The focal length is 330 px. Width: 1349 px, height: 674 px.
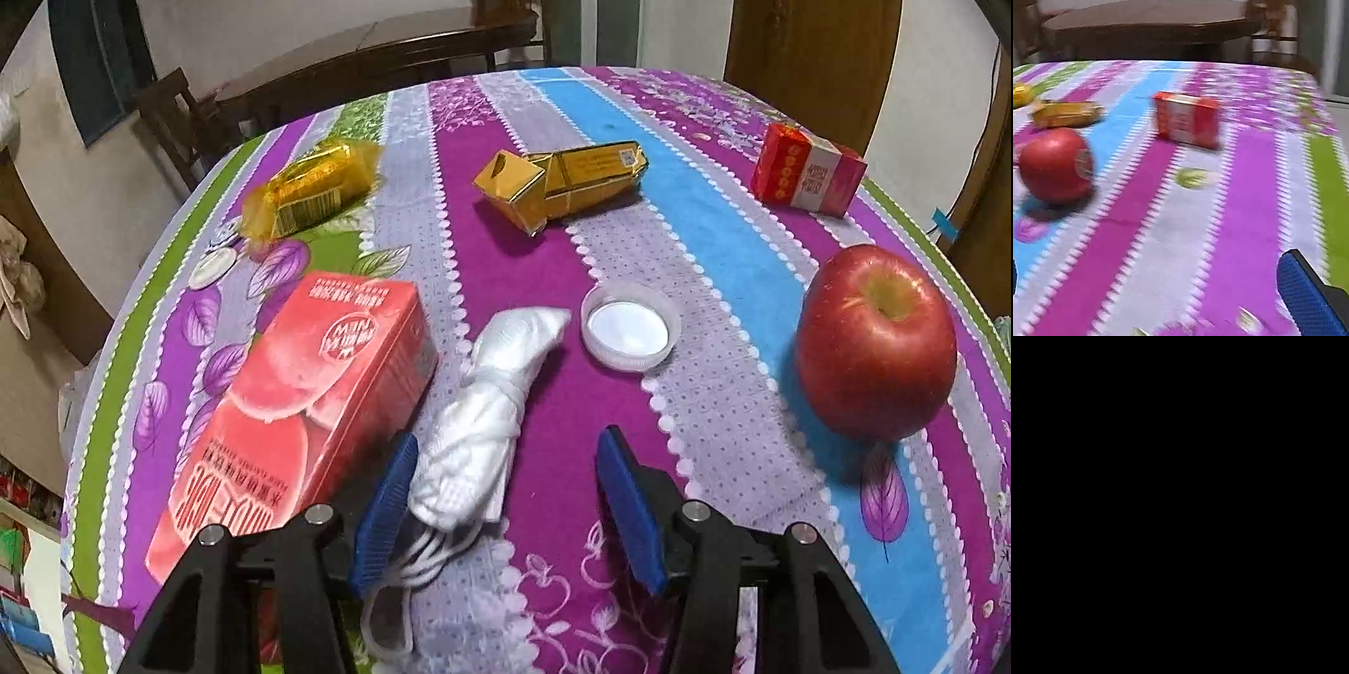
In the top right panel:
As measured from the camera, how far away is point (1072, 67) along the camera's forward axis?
73.3 centimetres

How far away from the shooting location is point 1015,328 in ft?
0.60

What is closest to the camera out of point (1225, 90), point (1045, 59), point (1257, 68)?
point (1225, 90)

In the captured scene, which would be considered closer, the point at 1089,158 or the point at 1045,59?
the point at 1089,158

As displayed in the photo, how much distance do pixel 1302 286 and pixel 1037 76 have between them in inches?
29.73

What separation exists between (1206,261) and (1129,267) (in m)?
0.06

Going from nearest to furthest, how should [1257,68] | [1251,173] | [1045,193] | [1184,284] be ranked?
[1184,284] → [1045,193] → [1251,173] → [1257,68]

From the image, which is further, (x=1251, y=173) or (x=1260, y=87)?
(x=1260, y=87)

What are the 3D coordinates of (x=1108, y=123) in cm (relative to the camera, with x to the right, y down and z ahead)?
(-10.2, -6.3, 45.3)

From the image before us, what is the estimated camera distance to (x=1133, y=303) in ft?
0.69

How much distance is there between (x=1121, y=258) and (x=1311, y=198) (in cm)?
18.8

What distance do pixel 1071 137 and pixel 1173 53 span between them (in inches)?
41.18

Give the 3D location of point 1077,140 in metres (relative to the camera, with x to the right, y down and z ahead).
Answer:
(-0.096, -0.025, 0.293)

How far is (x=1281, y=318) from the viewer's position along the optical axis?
0.20 metres

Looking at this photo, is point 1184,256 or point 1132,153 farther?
point 1132,153

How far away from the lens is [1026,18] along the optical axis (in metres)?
1.89

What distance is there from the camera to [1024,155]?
0.27 metres

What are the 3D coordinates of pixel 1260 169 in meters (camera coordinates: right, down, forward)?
(0.086, 0.002, 0.347)

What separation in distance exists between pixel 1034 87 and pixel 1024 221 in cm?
45.1

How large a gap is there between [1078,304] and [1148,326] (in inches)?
2.05

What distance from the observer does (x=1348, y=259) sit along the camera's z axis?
0.23 meters

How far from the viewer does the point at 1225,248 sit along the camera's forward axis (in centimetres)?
25.3

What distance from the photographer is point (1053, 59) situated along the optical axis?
82.82 inches
